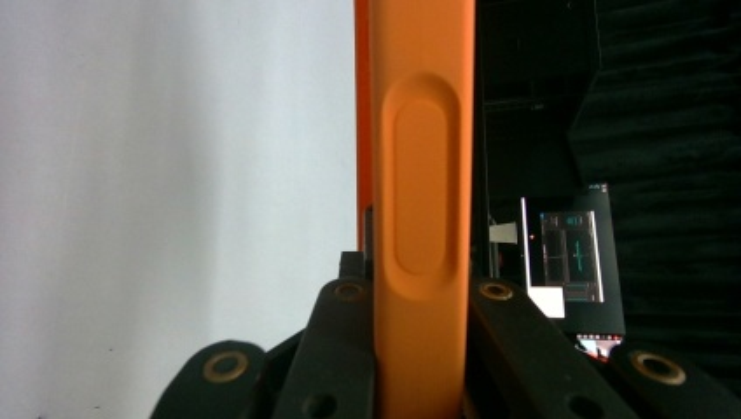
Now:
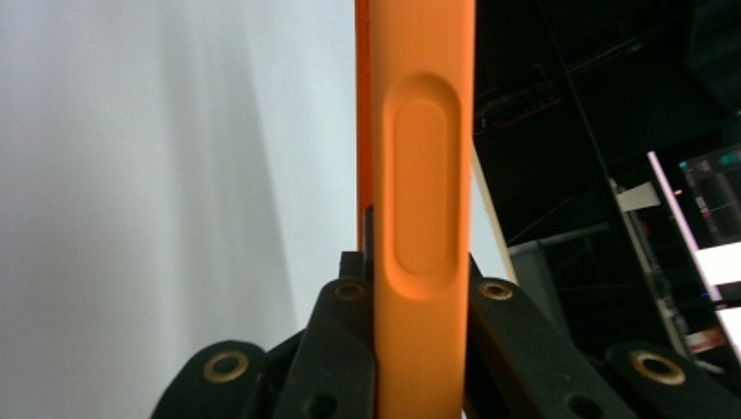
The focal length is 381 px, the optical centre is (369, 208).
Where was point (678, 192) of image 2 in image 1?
[532, 237]
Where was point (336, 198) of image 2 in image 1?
[258, 163]
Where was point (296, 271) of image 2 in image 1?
[198, 229]
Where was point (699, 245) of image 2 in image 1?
[532, 283]
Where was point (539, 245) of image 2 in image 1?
hidden
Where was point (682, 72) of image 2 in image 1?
[563, 140]
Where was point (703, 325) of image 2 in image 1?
hidden
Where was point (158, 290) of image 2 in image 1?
[31, 216]
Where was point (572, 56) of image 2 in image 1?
[489, 94]
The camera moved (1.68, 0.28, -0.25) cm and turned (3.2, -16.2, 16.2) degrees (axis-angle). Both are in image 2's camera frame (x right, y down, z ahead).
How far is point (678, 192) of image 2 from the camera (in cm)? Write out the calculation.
Match in image 1: (532, 237)
Lens distortion: small
With the camera's turn undone = (532, 237) rotated by (-3.2, 16.2, -16.2) degrees = (686, 193)
Parallax in x = 686 − 678 = 8 px, too small to triangulate
Depth ≈ 136.3 cm
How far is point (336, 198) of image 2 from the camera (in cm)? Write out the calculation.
Match in image 1: (258, 163)
Lens distortion: small
With the camera's turn undone = (258, 163) rotated by (-3.2, 16.2, -16.2) degrees = (363, 202)
Parallax in x = 363 − 336 = 27 px
Pixels from centre = 363 − 369 = -6 px
Depth = (focal length × move right − pixels from centre × move ahead) ÷ parallax = (381 × 1.68 − (-6) × (-0.25)) ÷ 27 = (640.08 − 1.5) ÷ 27 = 638.58 ÷ 27 = 23.7 cm
